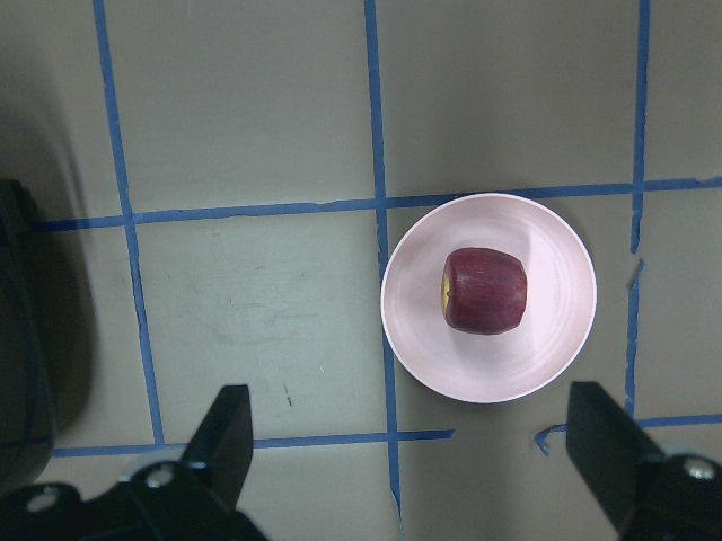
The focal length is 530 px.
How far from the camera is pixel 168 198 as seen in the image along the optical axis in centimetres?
49.6

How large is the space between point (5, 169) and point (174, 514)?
0.528m

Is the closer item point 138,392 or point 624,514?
point 624,514

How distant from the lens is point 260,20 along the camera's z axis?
18.40 inches

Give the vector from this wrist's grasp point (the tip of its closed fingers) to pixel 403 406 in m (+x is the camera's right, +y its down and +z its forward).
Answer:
(0.022, 0.101, 0.374)

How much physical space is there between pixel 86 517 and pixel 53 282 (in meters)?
0.490

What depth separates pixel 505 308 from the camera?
429 millimetres

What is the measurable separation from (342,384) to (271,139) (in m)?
0.248

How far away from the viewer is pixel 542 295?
0.506 meters

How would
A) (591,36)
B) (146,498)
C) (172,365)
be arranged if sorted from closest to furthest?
(146,498)
(591,36)
(172,365)

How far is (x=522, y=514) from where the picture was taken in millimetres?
554

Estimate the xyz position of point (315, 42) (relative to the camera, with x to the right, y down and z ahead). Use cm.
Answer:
(-4.9, -20.2, 47.0)

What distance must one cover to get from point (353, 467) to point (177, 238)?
0.291 meters

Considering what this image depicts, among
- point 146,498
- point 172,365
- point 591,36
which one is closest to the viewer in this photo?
point 146,498

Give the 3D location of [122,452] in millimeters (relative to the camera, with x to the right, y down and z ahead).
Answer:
(-256, 190, 544)

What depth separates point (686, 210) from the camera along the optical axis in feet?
1.623

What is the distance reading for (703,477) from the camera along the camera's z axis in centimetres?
9.5

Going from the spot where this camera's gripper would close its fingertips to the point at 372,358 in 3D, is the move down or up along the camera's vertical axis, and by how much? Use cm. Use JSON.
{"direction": "down", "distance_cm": 5.1}

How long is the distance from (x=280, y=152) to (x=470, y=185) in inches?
7.07

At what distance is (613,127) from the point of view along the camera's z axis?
0.482m

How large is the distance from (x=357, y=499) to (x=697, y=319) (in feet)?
1.271

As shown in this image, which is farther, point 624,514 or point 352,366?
point 352,366

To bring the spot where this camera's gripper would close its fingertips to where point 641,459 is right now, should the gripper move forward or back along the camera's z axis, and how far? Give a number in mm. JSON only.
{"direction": "back", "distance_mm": 52}

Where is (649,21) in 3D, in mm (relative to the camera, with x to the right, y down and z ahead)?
(247, -219, 465)

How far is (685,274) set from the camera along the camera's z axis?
50.6 centimetres

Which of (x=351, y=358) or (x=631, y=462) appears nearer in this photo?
(x=631, y=462)

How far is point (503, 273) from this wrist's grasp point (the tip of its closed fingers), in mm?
291
